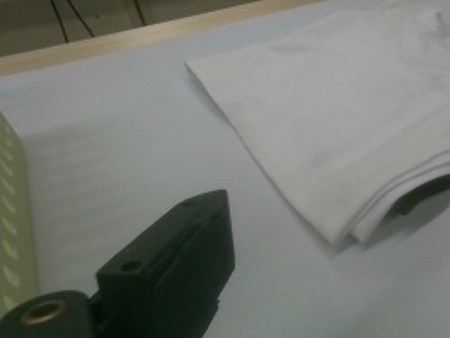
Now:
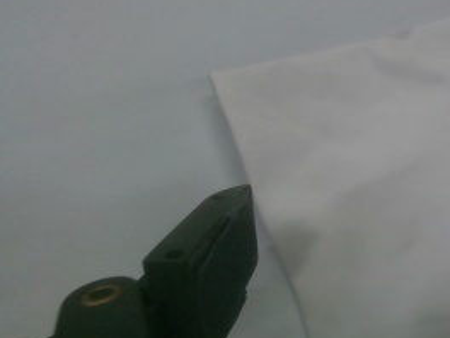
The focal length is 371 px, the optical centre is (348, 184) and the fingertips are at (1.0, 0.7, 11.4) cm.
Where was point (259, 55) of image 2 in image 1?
[213, 54]
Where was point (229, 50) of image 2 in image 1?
[197, 56]
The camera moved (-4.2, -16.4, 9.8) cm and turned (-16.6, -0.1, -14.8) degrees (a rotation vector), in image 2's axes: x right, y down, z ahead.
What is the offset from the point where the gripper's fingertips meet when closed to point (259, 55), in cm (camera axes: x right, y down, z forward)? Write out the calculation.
In image 1: (213, 54)
Lens distortion: small
With the camera's turn undone = (213, 54) rotated by (16.6, 0.1, 14.8) degrees = (249, -122)
Disparity in y = -122 - 55 = -177 px
Pixels from centre = -122 - 184 = -306 px
Depth = (focal length * move down - pixels from centre * move ahead) / disparity = (371 * (-16.4) - (-306) * 9.8) / (-177) = (-6084.4 - (-2998.8)) / (-177) = -3085.6 / (-177) = 17.4 cm
Right of the camera = (x - centre x) * depth / focal length = (259 - 348) * 17.4 / 371 = -4.2 cm
Down from the camera = (y - centre y) * depth / focal length = (55 - 184) * 17.4 / 371 = -6.1 cm
From the fingertips = (right, down, depth) - fingertips = (-4.2, -6.1, 17.4) - (1.0, 0.7, 11.4) = (-5.2, -6.8, 6.0) cm
Between the fingers? no
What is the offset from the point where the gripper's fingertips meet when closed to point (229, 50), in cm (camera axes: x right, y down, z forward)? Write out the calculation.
In image 1: (197, 56)
Lens distortion: small
With the camera's turn undone = (197, 56) rotated by (16.6, 0.1, 14.8) degrees = (231, -125)
Disparity in y = -125 - 50 = -175 px
Pixels from centre = -125 - 184 = -309 px
Depth = (focal length * move down - pixels from centre * move ahead) / disparity = (371 * (-16.4) - (-309) * 9.8) / (-175) = (-6084.4 - (-3028.2)) / (-175) = -3056.2 / (-175) = 17.5 cm
Right of the camera = (x - centre x) * depth / focal length = (229 - 348) * 17.5 / 371 = -5.6 cm
Down from the camera = (y - centre y) * depth / focal length = (50 - 184) * 17.5 / 371 = -6.3 cm
From the fingertips = (right, down, depth) - fingertips = (-5.6, -6.3, 17.5) - (1.0, 0.7, 11.4) = (-6.6, -7.0, 6.1) cm
Between the fingers? no
